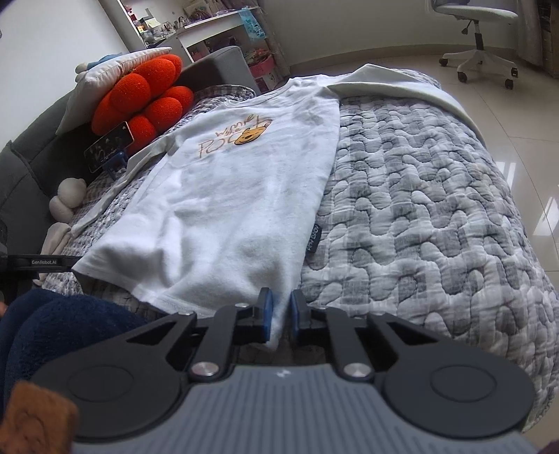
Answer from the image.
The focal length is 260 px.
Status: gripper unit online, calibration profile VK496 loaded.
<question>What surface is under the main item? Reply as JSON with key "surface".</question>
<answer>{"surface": "bed with a grey patterned quilted cover"}</answer>
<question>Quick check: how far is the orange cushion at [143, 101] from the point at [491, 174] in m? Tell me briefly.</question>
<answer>Around 0.809 m, point to point.</answer>
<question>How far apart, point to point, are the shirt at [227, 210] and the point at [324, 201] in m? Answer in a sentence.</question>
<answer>It's about 0.096 m.</answer>
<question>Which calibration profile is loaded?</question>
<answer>VK496</answer>
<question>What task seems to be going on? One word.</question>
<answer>Folding</answer>
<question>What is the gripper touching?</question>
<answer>The pale garment's edge</answer>
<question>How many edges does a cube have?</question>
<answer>12 edges</answer>
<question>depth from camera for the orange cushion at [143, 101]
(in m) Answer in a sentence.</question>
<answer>It's 0.615 m away.</answer>
